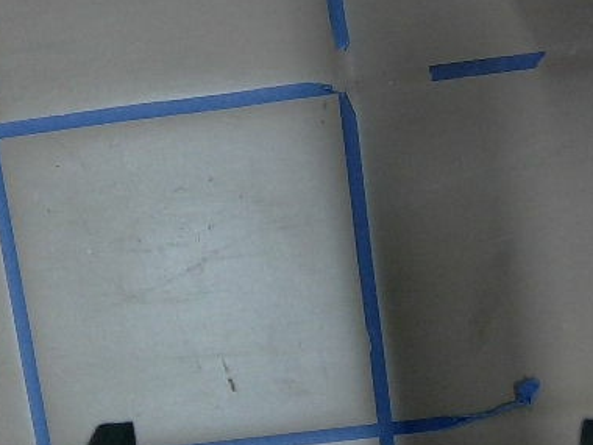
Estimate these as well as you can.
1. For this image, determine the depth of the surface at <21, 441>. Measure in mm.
Roughly 527 mm
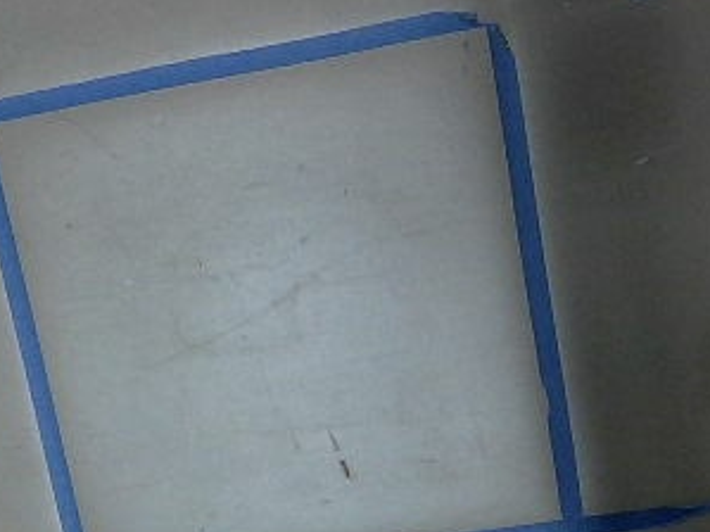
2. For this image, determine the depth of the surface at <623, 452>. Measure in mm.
Roughly 502 mm
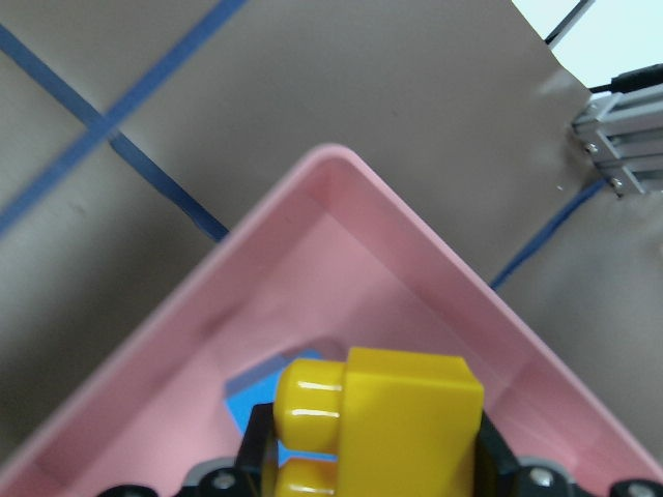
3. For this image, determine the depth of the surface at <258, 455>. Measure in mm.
Roughly 121 mm
